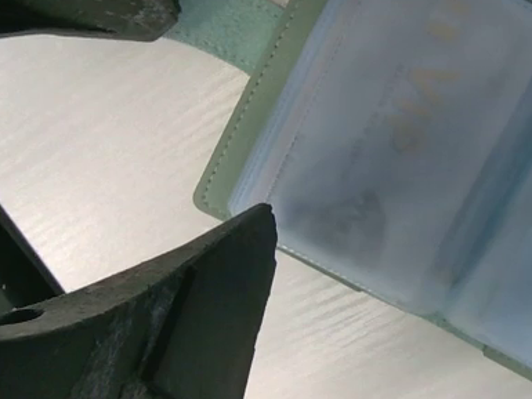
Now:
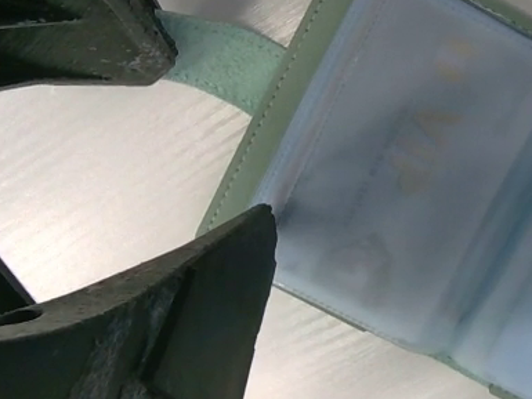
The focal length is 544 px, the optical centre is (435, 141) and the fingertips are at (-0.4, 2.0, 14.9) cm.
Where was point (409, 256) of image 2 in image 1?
[403, 216]
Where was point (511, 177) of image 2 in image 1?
[505, 136]
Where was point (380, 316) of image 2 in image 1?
[375, 277]
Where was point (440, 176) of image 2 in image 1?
[434, 134]
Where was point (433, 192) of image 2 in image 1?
[427, 151]
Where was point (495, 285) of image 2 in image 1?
[488, 246]
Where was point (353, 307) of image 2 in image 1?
[348, 266]
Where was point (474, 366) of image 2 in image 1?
[469, 328]
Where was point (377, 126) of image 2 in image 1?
[372, 85]
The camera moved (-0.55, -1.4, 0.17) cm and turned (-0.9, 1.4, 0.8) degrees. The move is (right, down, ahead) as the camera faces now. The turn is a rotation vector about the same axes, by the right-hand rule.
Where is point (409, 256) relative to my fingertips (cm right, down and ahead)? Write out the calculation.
Match in image 1: (403, 216)
Lens distortion: small
With the camera's turn undone = (403, 216) rotated by (0.9, -1.4, -0.8) degrees = (391, 208)
Shift in y = 208 − 256 = -48 px
Pixels from centre = 208 − 141 = 67 px
Depth = (focal length × move down − pixels from centre × move ahead) / shift = (544 × (-1.4) − 67 × 0.17) / (-48) = (-761.6 − 11.39) / (-48) = -772.99 / (-48) = 16.1 cm
Right of the camera = (x − centre x) × depth / focal length = (409 − 435) × 16.1 / 544 = -0.8 cm
Down from the camera = (y − centre y) × depth / focal length = (256 − 141) × 16.1 / 544 = 3.4 cm
From the fingertips = (right, down, depth) − fingertips = (-0.8, 3.4, 16.1) − (-0.4, 2.0, 14.9) = (-0.4, 1.4, 1.2) cm
Would closing now pinch that exact spot? no
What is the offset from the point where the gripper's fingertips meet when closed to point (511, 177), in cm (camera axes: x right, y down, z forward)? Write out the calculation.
Match in image 1: (505, 136)
Lens distortion: small
With the camera's turn undone = (505, 136) rotated by (0.9, -1.4, -0.8) degrees = (491, 127)
Shift in y = 127 − 177 = -50 px
Pixels from centre = 127 − 141 = -14 px
Depth = (focal length × move down − pixels from centre × move ahead) / shift = (544 × (-1.4) − (-14) × 0.17) / (-50) = (-761.6 − (-2.38)) / (-50) = -759.22 / (-50) = 15.2 cm
Right of the camera = (x − centre x) × depth / focal length = (511 − 435) × 15.2 / 544 = 2.1 cm
Down from the camera = (y − centre y) × depth / focal length = (177 − 141) × 15.2 / 544 = 1.0 cm
From the fingertips = (right, down, depth) − fingertips = (2.1, 1.0, 15.2) − (-0.4, 2.0, 14.9) = (2.5, -1.0, 0.3) cm
Would closing now pinch that exact spot? maybe
